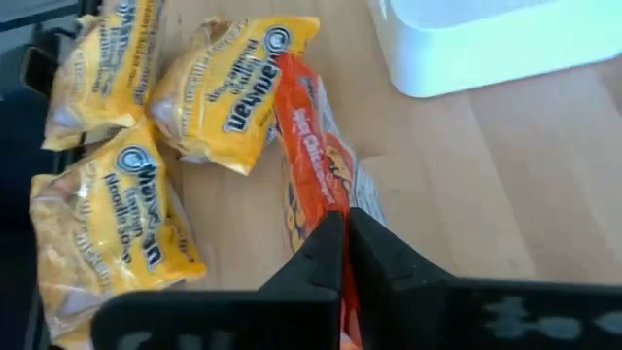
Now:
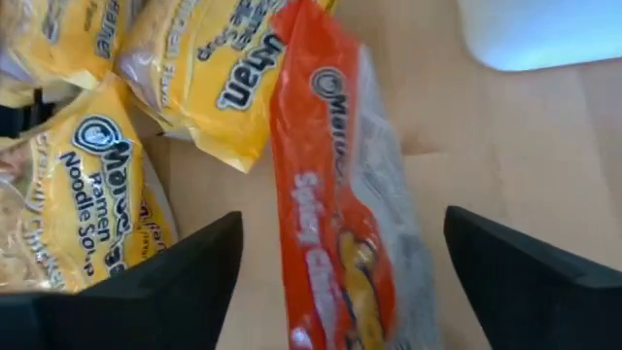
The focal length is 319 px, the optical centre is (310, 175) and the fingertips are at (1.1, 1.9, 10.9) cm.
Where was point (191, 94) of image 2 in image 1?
[204, 125]
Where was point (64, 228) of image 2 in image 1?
[106, 230]
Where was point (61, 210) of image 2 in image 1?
[103, 217]
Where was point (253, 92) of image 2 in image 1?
[248, 120]
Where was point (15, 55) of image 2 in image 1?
[71, 110]
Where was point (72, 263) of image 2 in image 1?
[113, 257]
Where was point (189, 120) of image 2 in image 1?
[203, 143]
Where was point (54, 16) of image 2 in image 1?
[105, 79]
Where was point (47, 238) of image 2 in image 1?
[92, 239]
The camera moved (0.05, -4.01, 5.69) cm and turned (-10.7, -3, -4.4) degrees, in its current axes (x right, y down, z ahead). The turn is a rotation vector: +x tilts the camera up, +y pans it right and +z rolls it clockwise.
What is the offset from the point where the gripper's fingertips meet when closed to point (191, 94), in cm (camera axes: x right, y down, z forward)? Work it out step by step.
Match in image 1: (204, 125)
Lens distortion: small
Corrected for the turn = (204, 125) rotated by (10.7, 3, 4.4) degrees = (224, 55)
Parallax in y = 55 - 94 = -39 px
Pixels from centre = 55 - 175 = -120 px
Depth = (focal length * move down - pixels from centre * move ahead) / parallax = (319 * (-4.01) - (-120) * 5.69) / (-39) = (-1279.19 - (-682.8)) / (-39) = -596.39 / (-39) = 15.3 cm
Right of the camera = (x - centre x) * depth / focal length = (191 - 310) * 15.3 / 319 = -5.7 cm
Down from the camera = (y - centre y) * depth / focal length = (94 - 175) * 15.3 / 319 = -3.9 cm
From the fingertips = (right, down, depth) - fingertips = (-5.7, -3.9, 15.3) - (1.1, 1.9, 10.9) = (-6.8, -5.8, 4.4) cm
Between the fingers? no
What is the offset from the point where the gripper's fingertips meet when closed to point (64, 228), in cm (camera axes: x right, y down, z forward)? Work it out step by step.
Match in image 1: (106, 230)
Lens distortion: small
Corrected for the turn = (106, 230) rotated by (10.7, 3, 4.4) degrees = (129, 155)
Parallax in y = 155 - 228 = -73 px
Pixels from centre = 155 - 175 = -20 px
Depth = (focal length * move down - pixels from centre * move ahead) / parallax = (319 * (-4.01) - (-20) * 5.69) / (-73) = (-1279.19 - (-113.8)) / (-73) = -1165.39 / (-73) = 16.0 cm
Right of the camera ≈ -12.5 cm
Down from the camera ≈ 2.7 cm
From the fingertips = (right, down, depth) - fingertips = (-12.5, 2.7, 16.0) - (1.1, 1.9, 10.9) = (-13.6, 0.8, 5.1) cm
Between the fingers? no
